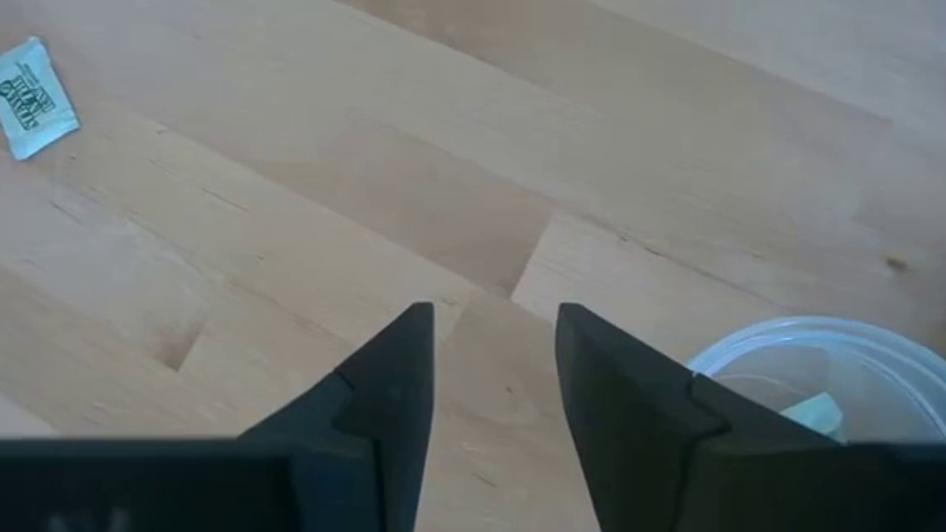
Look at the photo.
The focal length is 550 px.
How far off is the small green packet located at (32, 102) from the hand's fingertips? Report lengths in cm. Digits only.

29.0

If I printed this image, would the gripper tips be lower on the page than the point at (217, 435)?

no

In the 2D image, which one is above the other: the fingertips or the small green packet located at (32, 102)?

the small green packet located at (32, 102)

